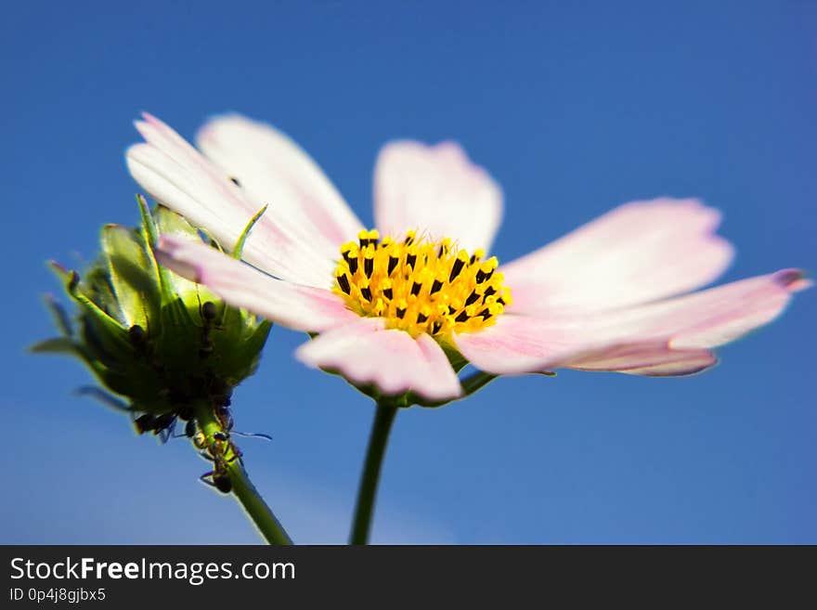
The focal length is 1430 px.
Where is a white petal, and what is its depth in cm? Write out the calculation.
Position in the image: (622, 260)
Edges: (511, 288), (720, 238)
Span in the image = √((720 - 511)² + (288 - 238)²) = 215 px
Real span ≈ 2.3 cm
Depth = focal length · real span / span in the image = 1430 · 2.3 / 215 = 15.3 cm
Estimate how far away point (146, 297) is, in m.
0.117
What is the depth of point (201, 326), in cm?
11.8
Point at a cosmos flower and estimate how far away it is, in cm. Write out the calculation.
Position in the image: (443, 267)
Edges: (136, 179), (772, 318)
Span in the image = √((772 - 136)² + (318 - 179)²) = 651 px
Real span ≈ 6.2 cm
Depth = focal length · real span / span in the image = 1430 · 6.2 / 651 = 13.6 cm
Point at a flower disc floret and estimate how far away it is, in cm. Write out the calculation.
Position in the image: (420, 283)
Edges: (336, 268), (509, 302)
Span in the image = √((509 - 336)² + (302 - 268)²) = 176 px
Real span ≈ 1.7 cm
Depth = focal length · real span / span in the image = 1430 · 1.7 / 176 = 13.8 cm
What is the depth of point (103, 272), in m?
0.117
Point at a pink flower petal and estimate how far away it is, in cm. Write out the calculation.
Position in the image: (633, 330)
Edges: (469, 358), (809, 283)
Span in the image = √((809 - 469)² + (358 - 283)²) = 348 px
Real span ≈ 2.9 cm
Depth = focal length · real span / span in the image = 1430 · 2.9 / 348 = 11.9 cm
